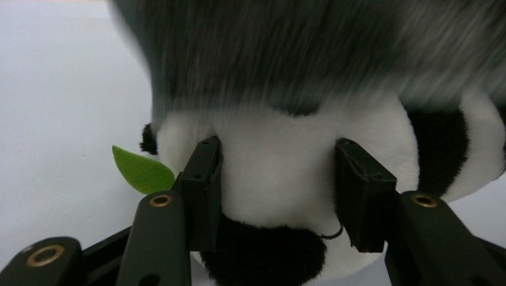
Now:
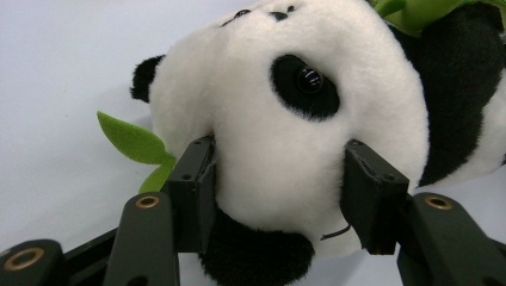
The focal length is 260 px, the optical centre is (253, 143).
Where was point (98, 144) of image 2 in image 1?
[112, 185]
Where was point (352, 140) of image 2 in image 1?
moved
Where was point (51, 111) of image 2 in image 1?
[71, 151]
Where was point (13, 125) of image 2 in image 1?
[36, 165]
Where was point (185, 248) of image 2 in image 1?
on the gripper
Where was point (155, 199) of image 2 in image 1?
on the gripper
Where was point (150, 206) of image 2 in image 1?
on the gripper
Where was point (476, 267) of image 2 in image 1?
on the gripper
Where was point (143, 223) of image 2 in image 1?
on the gripper
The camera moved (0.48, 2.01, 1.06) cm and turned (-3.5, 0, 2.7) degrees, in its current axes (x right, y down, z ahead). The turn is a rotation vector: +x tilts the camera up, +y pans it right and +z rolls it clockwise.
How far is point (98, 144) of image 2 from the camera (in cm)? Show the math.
Same point in image 1: (112, 185)
Lens distortion: small
With the camera's turn undone = (112, 185) rotated by (3.5, 0, -2.7) degrees = (115, 175)
Disparity in y = 175 − 144 = 31 px
Pixels from centre = 175 − 143 = 32 px
Depth = (focal length × move down − pixels from centre × move ahead) ÷ disparity = (260 × 2.01 − 32 × 1.06) ÷ 31 = (522.6 − 33.92) ÷ 31 = 488.68 ÷ 31 = 15.8 cm
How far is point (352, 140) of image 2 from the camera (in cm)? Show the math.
Same point in image 1: it moved, so can't triangulate
Depth by eye ≈ 9.3 cm
